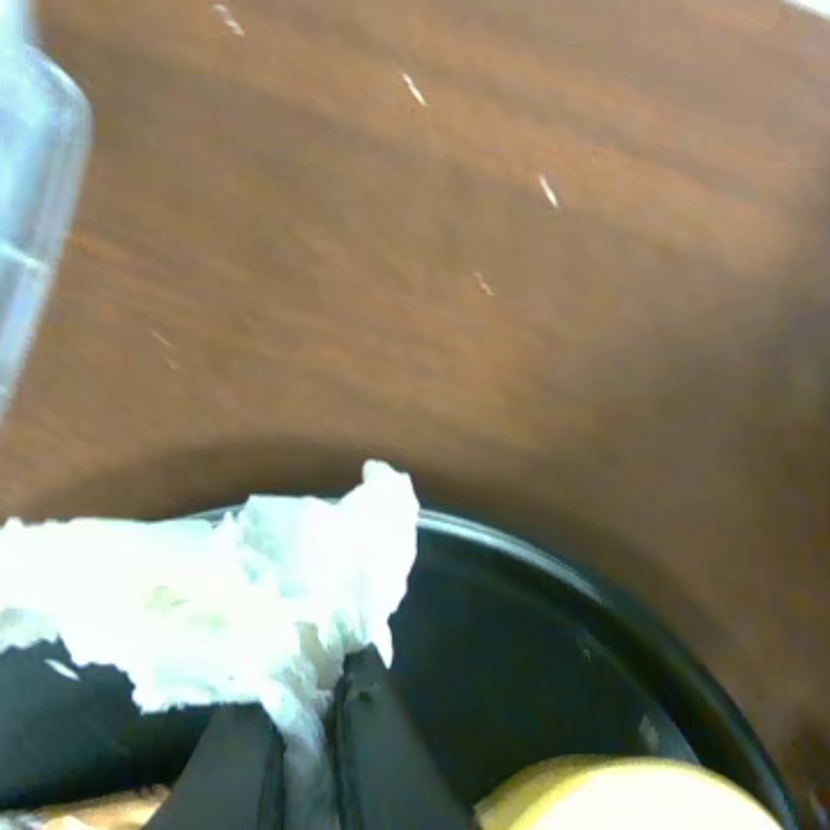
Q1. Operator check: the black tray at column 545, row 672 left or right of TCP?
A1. right

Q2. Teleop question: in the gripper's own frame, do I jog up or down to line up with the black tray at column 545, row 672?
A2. down

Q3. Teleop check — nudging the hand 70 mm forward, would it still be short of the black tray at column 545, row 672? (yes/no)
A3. yes

